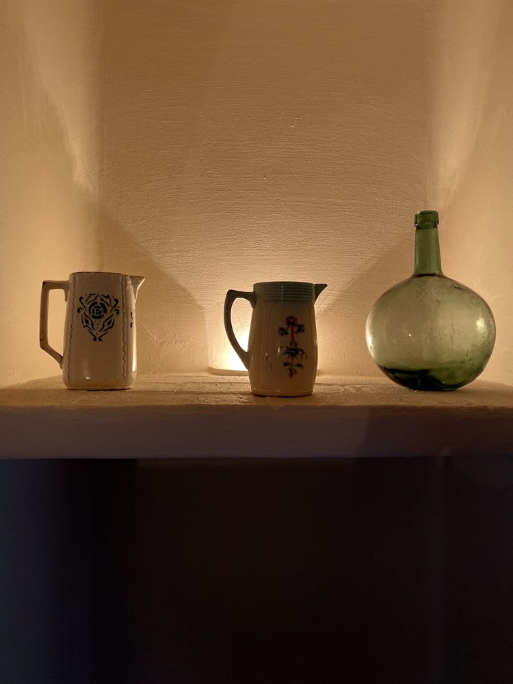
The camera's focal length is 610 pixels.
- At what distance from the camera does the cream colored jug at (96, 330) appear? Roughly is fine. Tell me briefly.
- About 982 millimeters.
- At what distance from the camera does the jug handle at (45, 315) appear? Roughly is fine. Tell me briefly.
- About 1010 millimeters.
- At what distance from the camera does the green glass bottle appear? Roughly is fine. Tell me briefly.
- About 979 millimeters.
